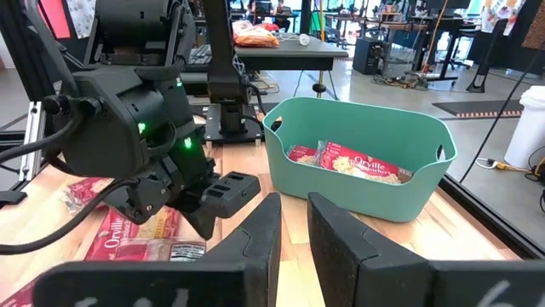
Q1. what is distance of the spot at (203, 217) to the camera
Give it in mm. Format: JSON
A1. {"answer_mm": 310}

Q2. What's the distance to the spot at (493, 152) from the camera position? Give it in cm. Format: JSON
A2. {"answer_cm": 228.8}

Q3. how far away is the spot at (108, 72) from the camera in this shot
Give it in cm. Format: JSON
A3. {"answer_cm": 19.4}

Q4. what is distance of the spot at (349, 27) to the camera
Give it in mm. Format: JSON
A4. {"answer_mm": 4802}

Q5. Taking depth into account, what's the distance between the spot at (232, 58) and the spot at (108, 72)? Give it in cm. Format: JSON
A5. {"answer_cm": 35.3}

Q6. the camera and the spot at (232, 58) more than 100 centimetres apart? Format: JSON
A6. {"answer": false}

